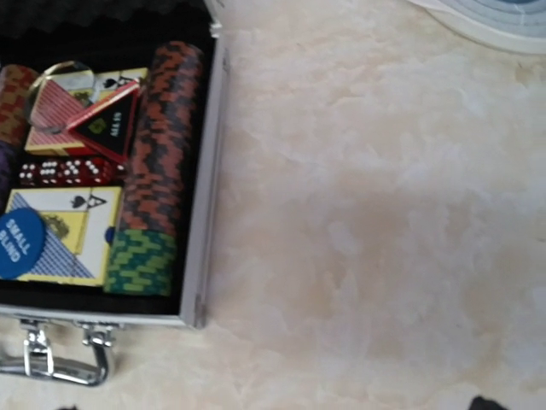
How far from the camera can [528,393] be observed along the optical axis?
0.212m

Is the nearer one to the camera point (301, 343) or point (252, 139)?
point (301, 343)

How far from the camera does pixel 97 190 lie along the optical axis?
272 mm

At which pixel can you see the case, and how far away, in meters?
[205, 213], 0.256 meters

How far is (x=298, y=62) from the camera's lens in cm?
32.2

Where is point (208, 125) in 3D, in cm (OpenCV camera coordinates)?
(-3.8, -5.0, 27.2)

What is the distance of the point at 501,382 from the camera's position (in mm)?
217

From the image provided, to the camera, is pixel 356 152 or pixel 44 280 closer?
pixel 44 280

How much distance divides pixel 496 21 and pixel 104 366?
1.200 feet

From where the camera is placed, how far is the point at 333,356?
237 mm

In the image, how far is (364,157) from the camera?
0.927ft

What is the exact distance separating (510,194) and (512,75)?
0.099 metres

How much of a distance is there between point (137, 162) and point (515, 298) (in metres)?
0.239

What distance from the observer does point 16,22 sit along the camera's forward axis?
0.303 metres

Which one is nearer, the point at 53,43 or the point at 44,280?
the point at 44,280

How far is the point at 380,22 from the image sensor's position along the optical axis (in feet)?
1.074

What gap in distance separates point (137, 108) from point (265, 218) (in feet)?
0.382

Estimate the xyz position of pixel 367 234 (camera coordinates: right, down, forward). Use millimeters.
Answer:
(60, 18, 262)
